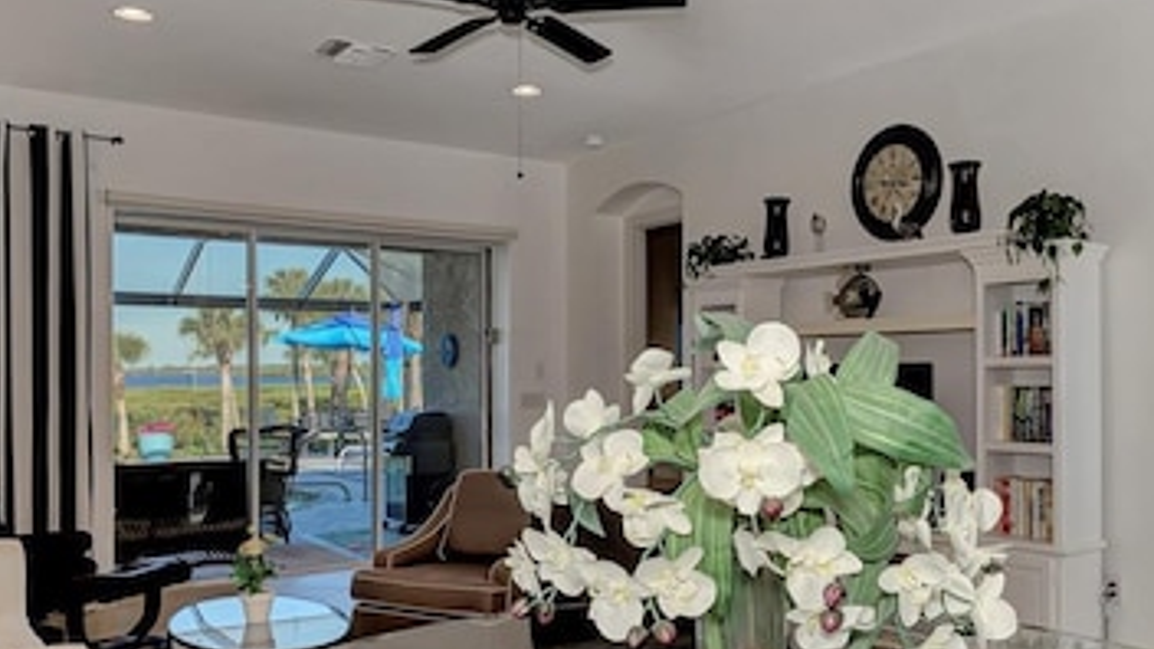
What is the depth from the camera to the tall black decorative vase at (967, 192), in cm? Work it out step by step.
Edges: (965, 159), (965, 234)
Actual size parallel to the image plane ~ 31.0 cm
Size in pixels = 234 - 159 = 75 px
Focal length ~ 1040 px
Distance = focal length * actual size / size in pixels = 1040 * 31.0 / 75 = 429.9 cm
